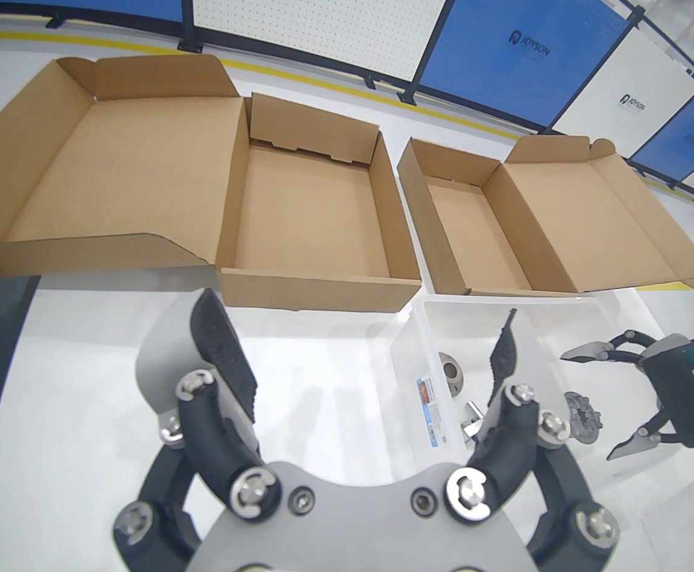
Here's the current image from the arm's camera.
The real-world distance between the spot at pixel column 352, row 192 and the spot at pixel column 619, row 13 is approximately 2.7 metres.
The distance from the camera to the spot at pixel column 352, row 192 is 0.5 metres.
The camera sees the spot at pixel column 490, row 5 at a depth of 1.6 metres.
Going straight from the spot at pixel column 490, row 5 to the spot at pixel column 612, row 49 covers 1.1 metres.
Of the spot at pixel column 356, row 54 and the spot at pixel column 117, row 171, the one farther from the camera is the spot at pixel column 356, row 54.
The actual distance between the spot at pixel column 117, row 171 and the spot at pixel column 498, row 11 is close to 2.3 metres.
